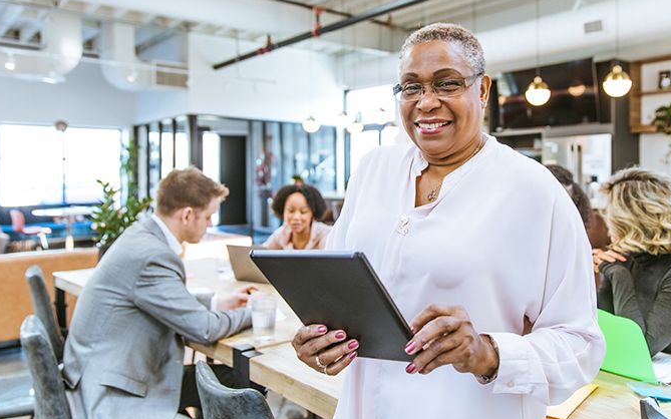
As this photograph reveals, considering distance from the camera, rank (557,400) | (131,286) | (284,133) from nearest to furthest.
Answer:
(557,400) → (131,286) → (284,133)

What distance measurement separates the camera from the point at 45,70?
27.1 feet

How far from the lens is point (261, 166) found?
1070 cm

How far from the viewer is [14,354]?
466 cm

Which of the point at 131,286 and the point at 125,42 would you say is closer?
the point at 131,286

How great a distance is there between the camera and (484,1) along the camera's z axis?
8521 millimetres

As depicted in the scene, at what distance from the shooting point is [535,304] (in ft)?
3.36

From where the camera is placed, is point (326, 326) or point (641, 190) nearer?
point (326, 326)

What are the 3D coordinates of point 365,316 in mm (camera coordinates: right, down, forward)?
(51, 182, 967)

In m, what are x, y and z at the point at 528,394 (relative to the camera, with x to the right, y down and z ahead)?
(0.34, 0.33, 1.01)

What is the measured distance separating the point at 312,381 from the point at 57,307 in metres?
2.71

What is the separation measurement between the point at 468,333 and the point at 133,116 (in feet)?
39.4

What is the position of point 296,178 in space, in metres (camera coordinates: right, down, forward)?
(-0.46, -0.36, 6.63)

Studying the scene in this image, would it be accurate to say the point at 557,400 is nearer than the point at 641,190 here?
Yes

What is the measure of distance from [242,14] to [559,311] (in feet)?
21.9

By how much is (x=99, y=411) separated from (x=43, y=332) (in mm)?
376

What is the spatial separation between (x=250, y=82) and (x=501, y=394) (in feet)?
31.9

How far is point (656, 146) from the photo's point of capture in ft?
23.7

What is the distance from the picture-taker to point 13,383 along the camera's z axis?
2672 mm

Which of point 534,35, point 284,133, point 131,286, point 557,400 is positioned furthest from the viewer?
point 284,133

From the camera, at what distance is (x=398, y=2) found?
19.7ft

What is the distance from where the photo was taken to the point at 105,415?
1.96 meters

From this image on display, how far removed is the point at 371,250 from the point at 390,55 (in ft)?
28.7
